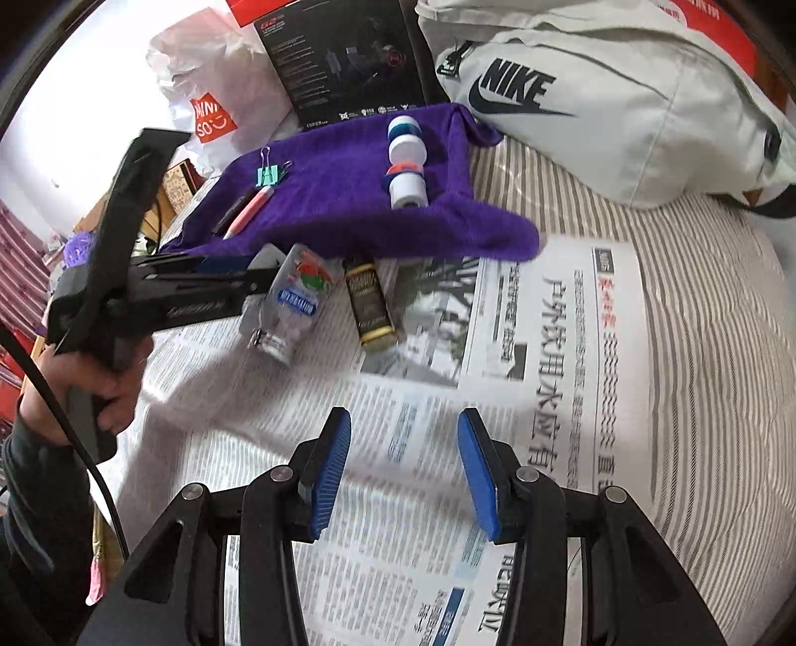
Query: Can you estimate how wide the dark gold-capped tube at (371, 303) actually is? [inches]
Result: 1 inch
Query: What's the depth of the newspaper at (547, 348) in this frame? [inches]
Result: 6 inches
